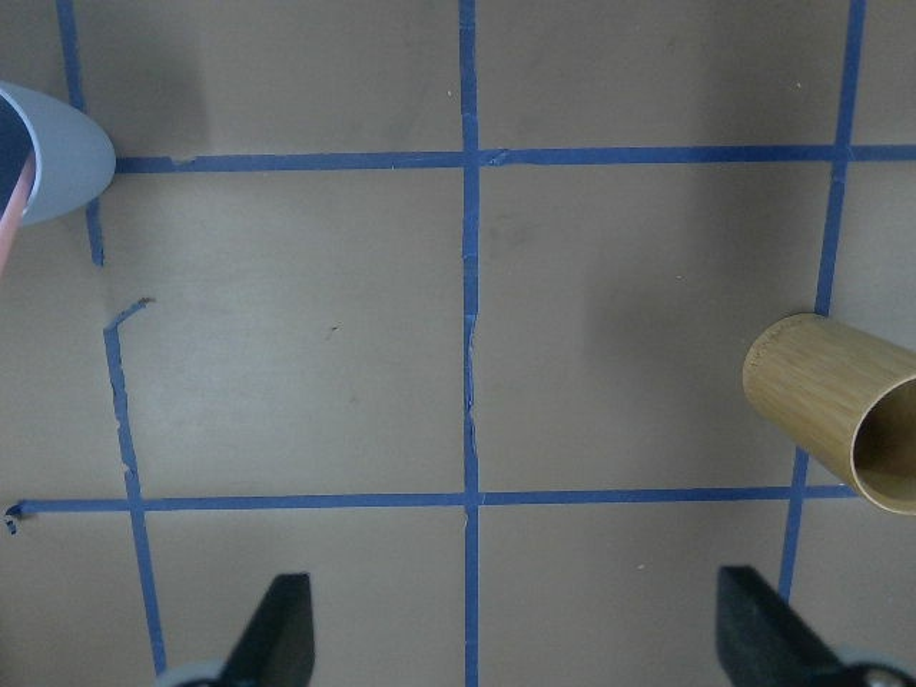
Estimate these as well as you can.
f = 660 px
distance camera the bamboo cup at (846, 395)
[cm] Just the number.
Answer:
34.8
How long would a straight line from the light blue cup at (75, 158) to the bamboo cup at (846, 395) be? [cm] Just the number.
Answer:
43.3
